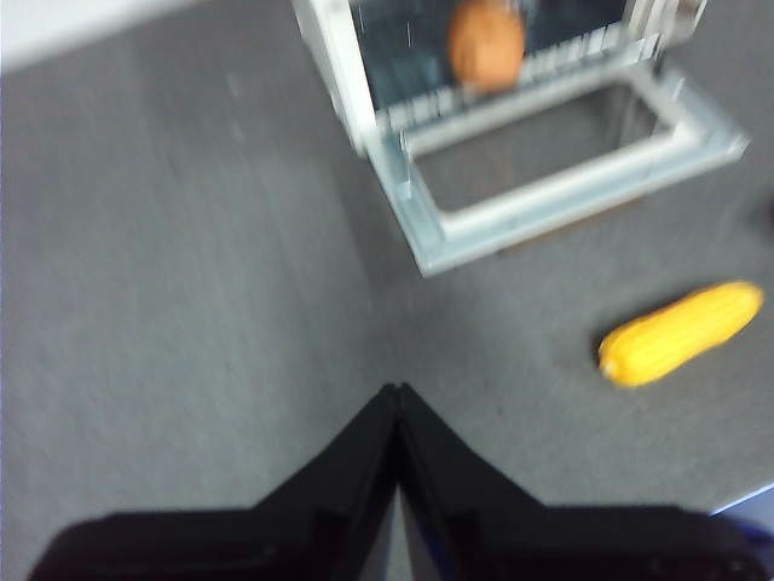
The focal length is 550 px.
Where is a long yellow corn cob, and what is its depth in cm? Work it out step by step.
Position in the image: (646, 347)
Endpoints: (670, 305), (693, 356)
Apparent size = √((693 − 670)² + (356 − 305)²) = 56 px
Physical size ≈ 4.1 cm
Depth = focal length × physical size / apparent size = 550 × 4.1 / 56 = 40.3 cm
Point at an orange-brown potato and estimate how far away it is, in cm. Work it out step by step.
Position in the image: (485, 41)
Endpoints: (448, 45), (524, 45)
Apparent size = 524 − 448 = 76 px
Physical size ≈ 6.6 cm
Depth = focal length × physical size / apparent size = 550 × 6.6 / 76 = 47.8 cm
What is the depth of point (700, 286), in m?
0.459
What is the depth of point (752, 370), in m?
0.424
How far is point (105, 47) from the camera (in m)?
0.688
